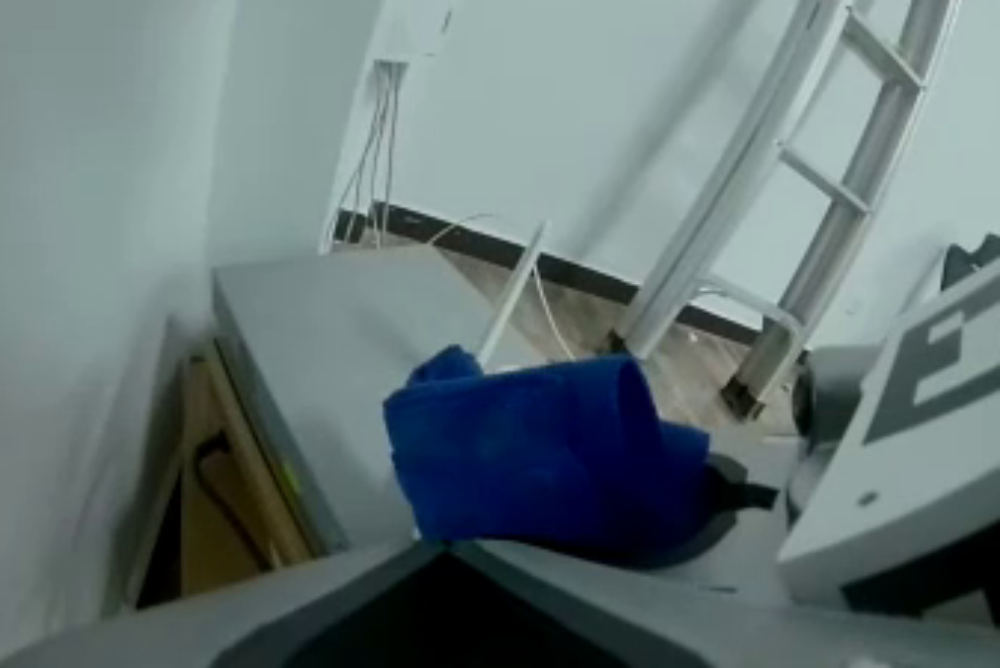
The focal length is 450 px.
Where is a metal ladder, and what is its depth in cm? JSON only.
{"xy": [808, 295], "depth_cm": 103.4}
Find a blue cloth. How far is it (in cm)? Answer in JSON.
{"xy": [565, 455], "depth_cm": 11.5}
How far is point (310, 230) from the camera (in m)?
0.420
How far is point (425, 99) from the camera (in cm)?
104.2
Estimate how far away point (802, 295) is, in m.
1.053
